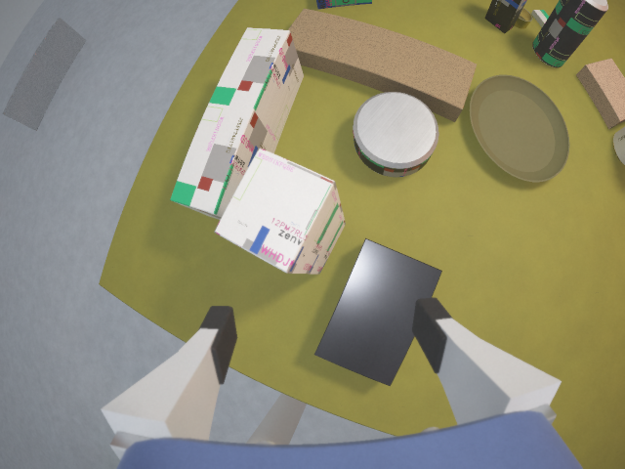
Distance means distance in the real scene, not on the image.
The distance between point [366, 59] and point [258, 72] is 0.123 meters.
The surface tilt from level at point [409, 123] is 0 degrees.
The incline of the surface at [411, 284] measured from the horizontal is 0 degrees.
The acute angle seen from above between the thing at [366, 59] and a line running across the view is 26 degrees.
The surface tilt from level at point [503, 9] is 90 degrees.
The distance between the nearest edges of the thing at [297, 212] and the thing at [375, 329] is 0.025 meters.
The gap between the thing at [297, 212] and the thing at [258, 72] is 0.039 meters.
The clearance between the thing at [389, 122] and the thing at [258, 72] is 0.077 meters.
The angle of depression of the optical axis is 79 degrees.
